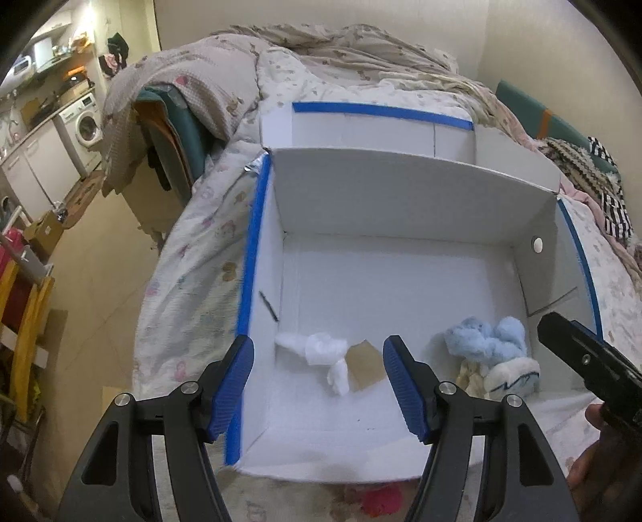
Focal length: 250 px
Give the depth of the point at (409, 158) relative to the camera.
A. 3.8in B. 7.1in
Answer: B. 7.1in
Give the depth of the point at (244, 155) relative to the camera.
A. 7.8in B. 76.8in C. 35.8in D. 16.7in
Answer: D. 16.7in
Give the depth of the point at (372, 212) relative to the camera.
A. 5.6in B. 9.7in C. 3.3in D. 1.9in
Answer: B. 9.7in
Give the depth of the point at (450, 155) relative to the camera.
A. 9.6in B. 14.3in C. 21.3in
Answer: B. 14.3in
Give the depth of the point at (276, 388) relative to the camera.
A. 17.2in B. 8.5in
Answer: B. 8.5in
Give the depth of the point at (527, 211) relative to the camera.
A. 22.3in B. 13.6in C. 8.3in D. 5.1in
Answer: C. 8.3in
